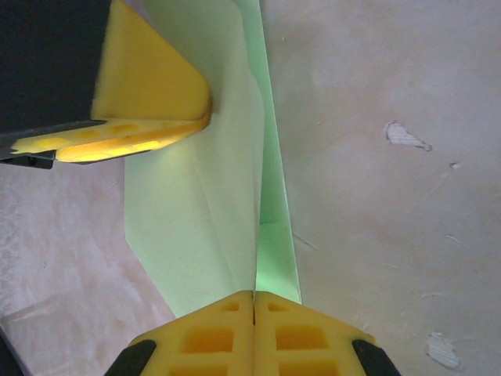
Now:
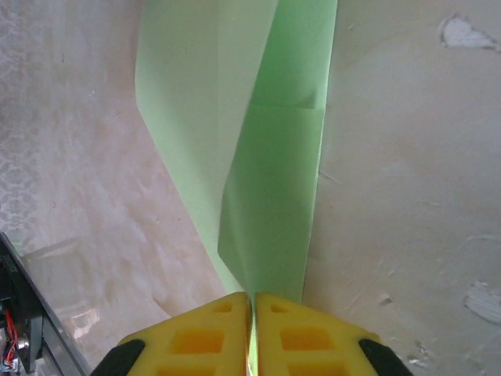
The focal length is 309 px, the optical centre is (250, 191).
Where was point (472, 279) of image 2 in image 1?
[429, 330]
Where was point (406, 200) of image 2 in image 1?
[372, 264]
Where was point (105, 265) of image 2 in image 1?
[97, 326]
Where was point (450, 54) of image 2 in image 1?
[394, 149]
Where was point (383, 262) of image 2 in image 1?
[358, 317]
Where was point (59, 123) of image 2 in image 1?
[55, 185]
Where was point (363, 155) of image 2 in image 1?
[335, 225]
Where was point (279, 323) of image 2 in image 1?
on the gripper
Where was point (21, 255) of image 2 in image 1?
[0, 317]
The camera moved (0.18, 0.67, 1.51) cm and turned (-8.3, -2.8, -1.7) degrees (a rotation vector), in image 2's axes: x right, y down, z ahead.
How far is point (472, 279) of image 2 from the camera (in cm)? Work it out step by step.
Match in image 1: (429, 330)
Lens distortion: small
With the camera's turn undone = (429, 330) rotated by (8.3, 2.8, 1.7) degrees = (436, 287)
Disparity in x = 436 - 472 = -36 px
Pixels from centre = 436 - 250 = 186 px
Depth = (focal length * move right - pixels from centre * move ahead) / disparity = (309 * 0.18 - 186 * 1.51) / (-36) = (55.62 - 280.86) / (-36) = -225.24 / (-36) = 6.3 cm
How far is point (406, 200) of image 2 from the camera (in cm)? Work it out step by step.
Match in image 1: (372, 264)
Lens distortion: small
With the camera's turn undone = (372, 264) rotated by (8.3, 2.8, 1.7) degrees = (385, 223)
Disparity in y = 223 - 200 = 23 px
Pixels from centre = 223 - 191 = 32 px
Depth = (focal length * move down - pixels from centre * move ahead) / disparity = (309 * 0.67 - 32 * 1.51) / 23 = (207.03 - 48.32) / 23 = 158.71 / 23 = 6.9 cm
